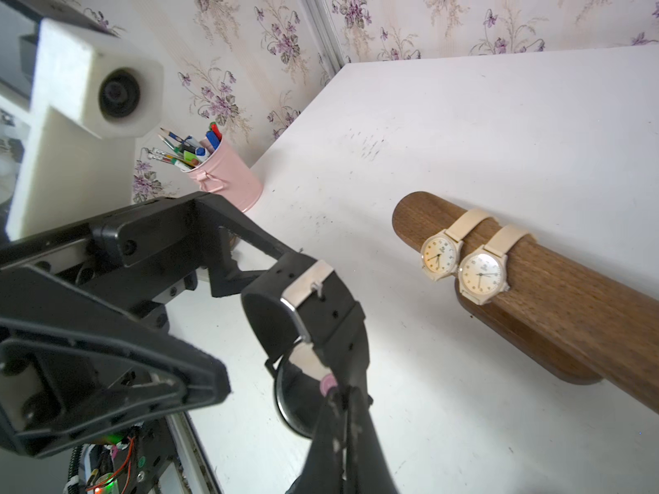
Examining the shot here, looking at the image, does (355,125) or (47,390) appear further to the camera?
(355,125)

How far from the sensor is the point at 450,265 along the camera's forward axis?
217mm

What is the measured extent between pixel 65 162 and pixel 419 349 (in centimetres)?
28.4

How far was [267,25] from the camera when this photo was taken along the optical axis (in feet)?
2.07

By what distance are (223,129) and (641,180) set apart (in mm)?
701

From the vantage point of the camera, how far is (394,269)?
13.26 inches

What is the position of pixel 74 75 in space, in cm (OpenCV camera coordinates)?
(-8.9, -5.6, 10.1)

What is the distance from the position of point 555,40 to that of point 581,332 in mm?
495

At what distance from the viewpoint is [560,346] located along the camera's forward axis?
0.574ft

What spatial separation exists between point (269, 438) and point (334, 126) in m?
0.52

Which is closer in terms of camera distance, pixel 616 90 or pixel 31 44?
pixel 31 44

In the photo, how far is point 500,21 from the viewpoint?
0.46 metres

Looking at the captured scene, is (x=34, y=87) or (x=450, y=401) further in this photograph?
(x=450, y=401)

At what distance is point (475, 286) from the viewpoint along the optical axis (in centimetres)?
20.4

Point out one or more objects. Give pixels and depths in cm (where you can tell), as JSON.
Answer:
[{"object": "dark wooden stand", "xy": [606, 320], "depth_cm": 15.8}, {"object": "black watch", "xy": [319, 316]}]

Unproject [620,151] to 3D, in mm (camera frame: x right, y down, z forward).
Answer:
(320, -98, 288)

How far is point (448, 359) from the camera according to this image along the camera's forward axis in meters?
0.26

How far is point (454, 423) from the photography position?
23.2cm
